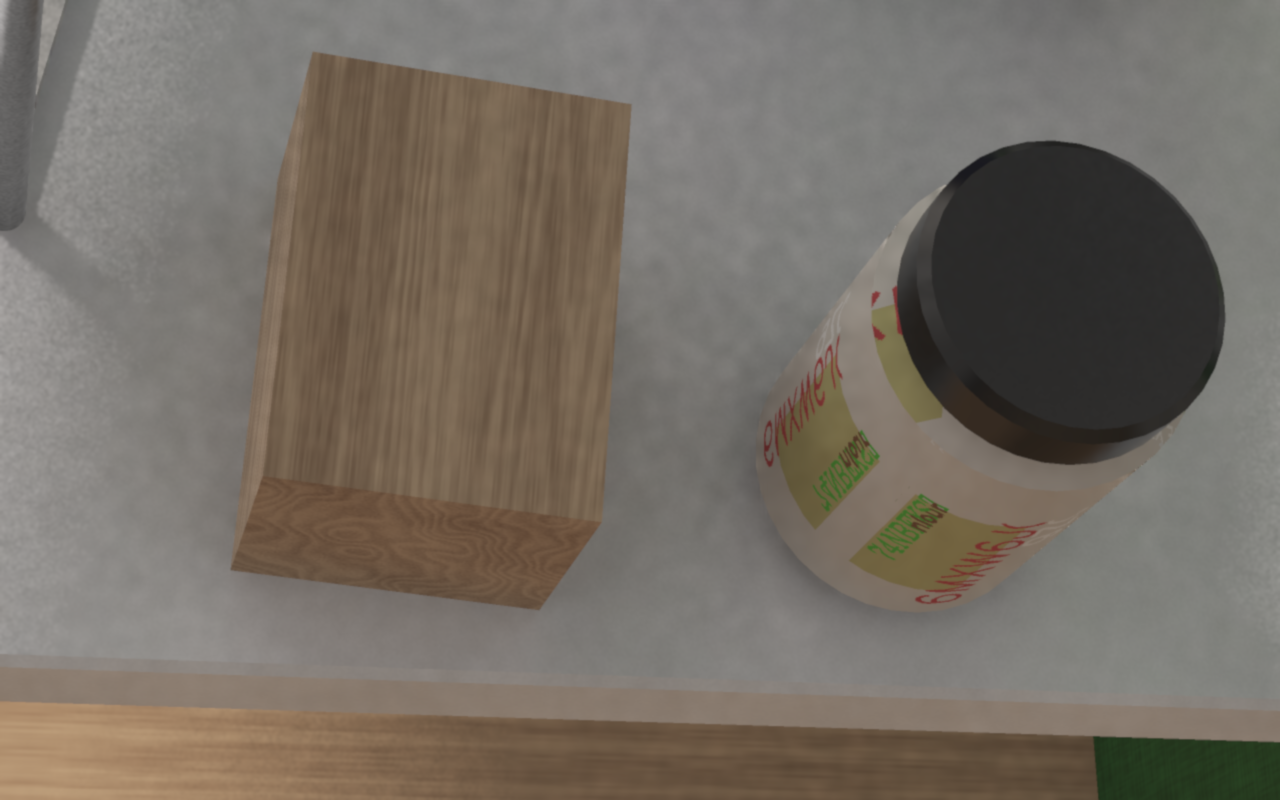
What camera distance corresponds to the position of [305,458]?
0.505 metres

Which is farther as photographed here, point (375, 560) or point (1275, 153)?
point (1275, 153)

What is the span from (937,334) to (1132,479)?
13.0cm

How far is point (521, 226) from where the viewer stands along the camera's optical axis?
0.531 meters

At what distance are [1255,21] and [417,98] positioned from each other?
0.721 ft

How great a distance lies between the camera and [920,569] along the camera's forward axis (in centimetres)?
55.3

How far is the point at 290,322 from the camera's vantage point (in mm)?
514

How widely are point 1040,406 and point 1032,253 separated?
1.12 inches

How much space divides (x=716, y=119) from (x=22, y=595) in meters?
0.179

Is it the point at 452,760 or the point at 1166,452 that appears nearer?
the point at 1166,452

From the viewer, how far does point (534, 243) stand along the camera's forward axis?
0.530 m

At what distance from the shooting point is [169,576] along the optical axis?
55.1 centimetres

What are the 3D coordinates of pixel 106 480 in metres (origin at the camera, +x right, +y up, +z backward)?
(-0.103, -0.016, -0.555)

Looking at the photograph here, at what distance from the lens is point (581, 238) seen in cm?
53.3

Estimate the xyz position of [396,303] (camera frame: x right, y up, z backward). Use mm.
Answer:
(-44, 17, -520)

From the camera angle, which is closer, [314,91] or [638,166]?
[314,91]

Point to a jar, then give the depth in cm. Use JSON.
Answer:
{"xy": [990, 375], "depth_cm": 49.0}

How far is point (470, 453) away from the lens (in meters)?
0.513
